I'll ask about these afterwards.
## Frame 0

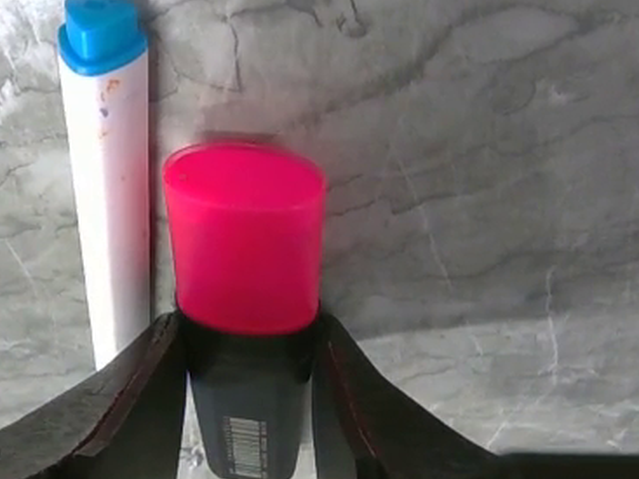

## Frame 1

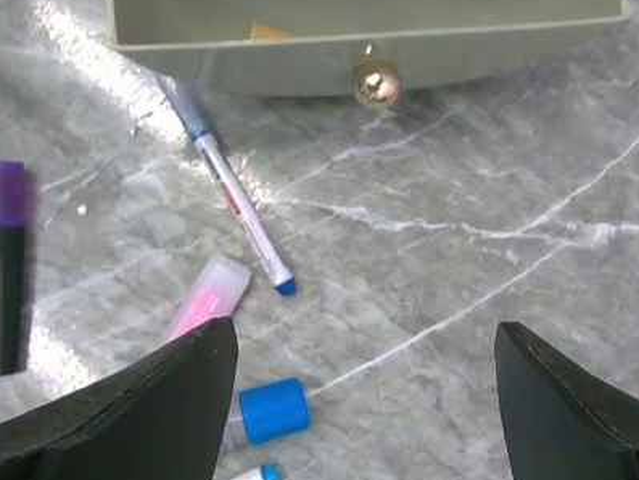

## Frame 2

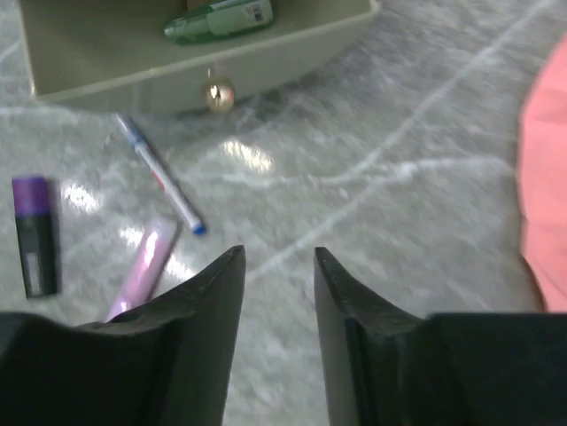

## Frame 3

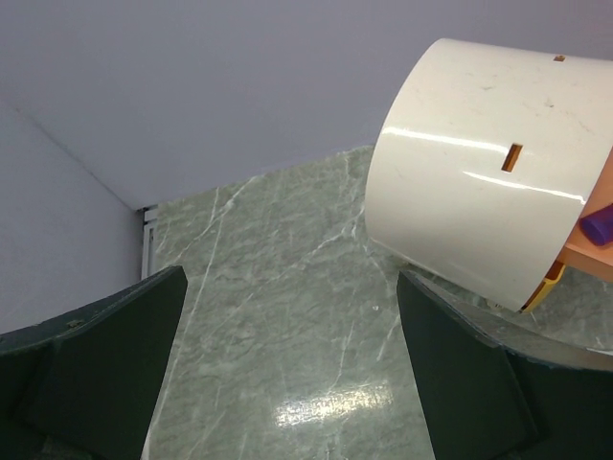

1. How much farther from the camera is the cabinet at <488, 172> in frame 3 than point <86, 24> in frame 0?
19.8 centimeters
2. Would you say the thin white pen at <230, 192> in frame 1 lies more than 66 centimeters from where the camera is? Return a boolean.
false
